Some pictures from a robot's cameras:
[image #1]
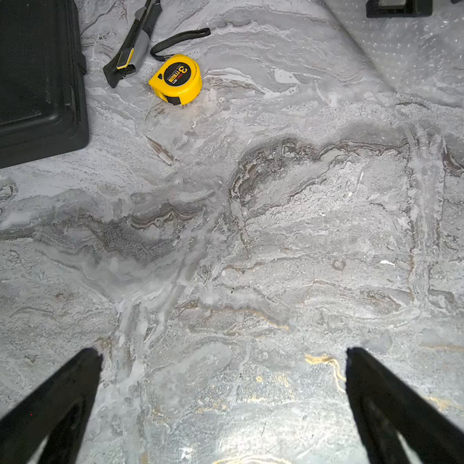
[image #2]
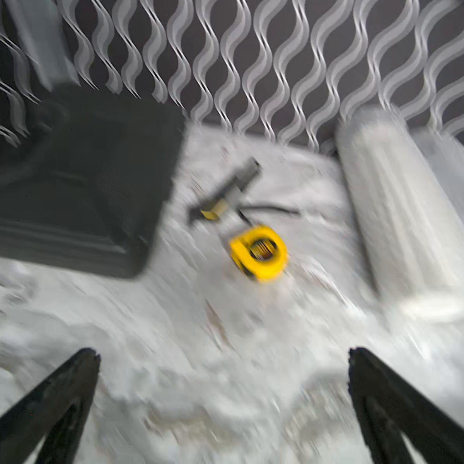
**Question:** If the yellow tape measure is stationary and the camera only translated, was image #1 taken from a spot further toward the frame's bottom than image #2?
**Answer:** Yes.

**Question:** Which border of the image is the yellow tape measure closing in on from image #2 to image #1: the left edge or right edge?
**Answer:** Left edge.

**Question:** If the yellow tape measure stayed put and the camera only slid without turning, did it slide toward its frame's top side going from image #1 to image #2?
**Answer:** Yes.

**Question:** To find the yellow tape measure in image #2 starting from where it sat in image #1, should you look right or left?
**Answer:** Right.

